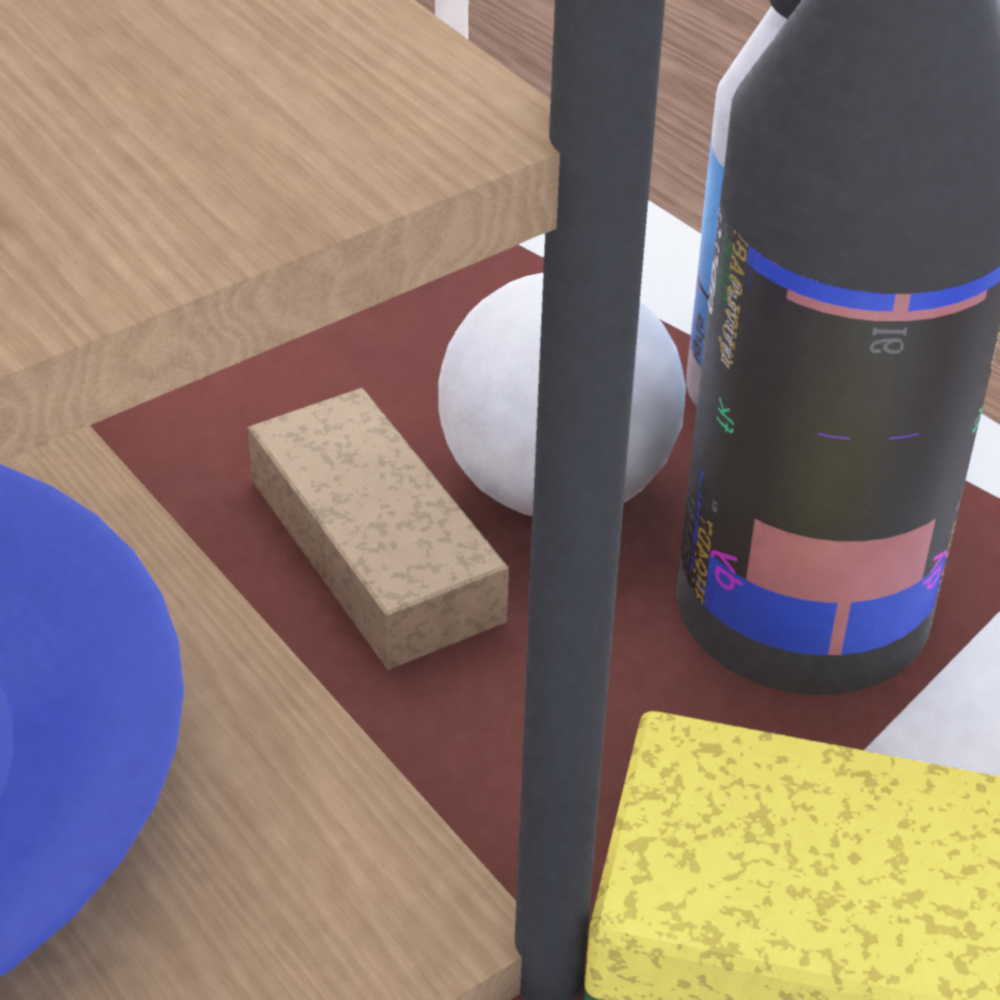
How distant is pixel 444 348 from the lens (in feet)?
2.06

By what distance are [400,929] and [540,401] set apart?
15.8 cm

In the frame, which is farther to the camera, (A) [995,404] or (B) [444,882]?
(A) [995,404]

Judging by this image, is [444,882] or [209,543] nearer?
[444,882]

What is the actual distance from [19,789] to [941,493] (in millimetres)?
226

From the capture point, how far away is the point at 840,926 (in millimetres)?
438

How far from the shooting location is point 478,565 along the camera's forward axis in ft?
1.73

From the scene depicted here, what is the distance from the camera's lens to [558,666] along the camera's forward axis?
0.38 meters

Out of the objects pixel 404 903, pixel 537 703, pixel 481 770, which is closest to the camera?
pixel 537 703

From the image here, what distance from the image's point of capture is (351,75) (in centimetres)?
32.5

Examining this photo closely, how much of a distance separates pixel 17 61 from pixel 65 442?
0.26 metres

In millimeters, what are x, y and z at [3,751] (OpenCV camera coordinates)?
(-116, 59, 485)

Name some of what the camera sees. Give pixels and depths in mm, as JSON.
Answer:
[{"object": "box", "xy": [378, 527], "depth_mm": 538}]

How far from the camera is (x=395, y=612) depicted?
1.695 feet

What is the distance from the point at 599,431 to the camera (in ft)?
1.13

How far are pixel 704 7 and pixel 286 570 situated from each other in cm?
172.6

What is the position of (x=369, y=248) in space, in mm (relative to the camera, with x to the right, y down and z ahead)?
(-19, -36, 297)

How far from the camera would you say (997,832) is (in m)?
0.46
